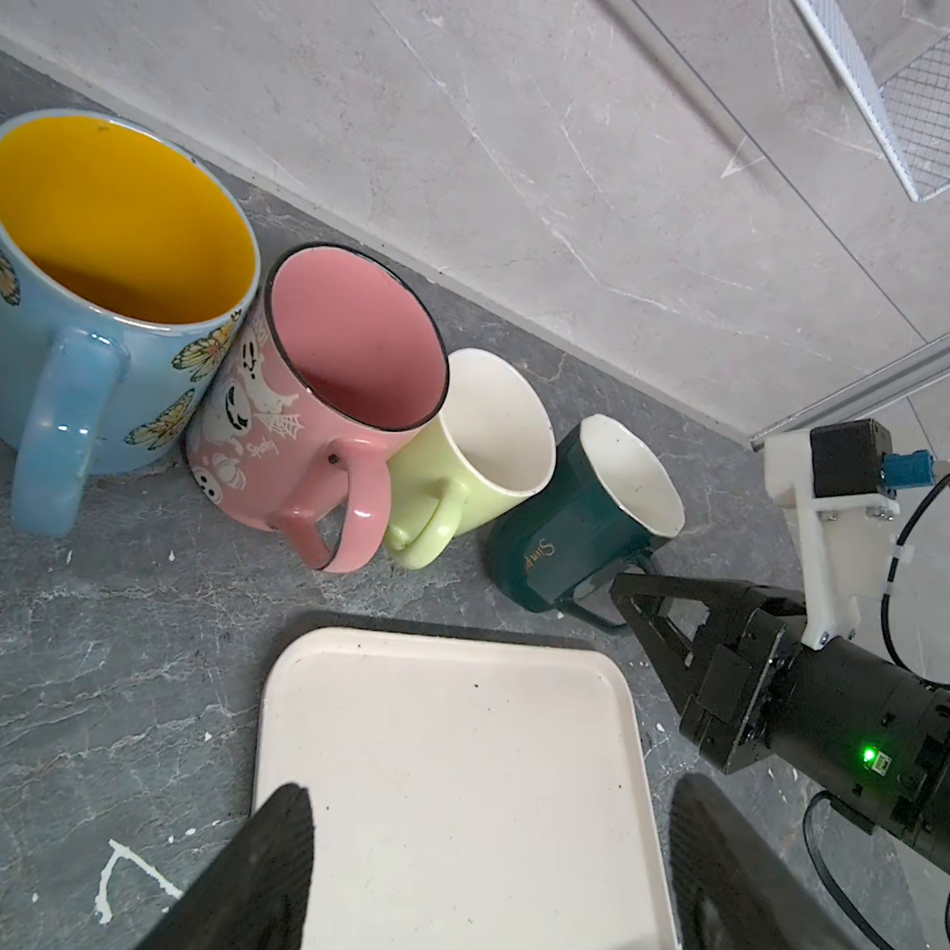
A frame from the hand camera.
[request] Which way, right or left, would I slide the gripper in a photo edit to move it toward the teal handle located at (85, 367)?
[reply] left
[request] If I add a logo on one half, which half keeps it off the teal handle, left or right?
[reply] right
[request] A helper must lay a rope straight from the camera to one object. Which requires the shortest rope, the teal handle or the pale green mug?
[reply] the teal handle
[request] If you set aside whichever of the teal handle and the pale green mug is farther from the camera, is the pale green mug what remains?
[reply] no
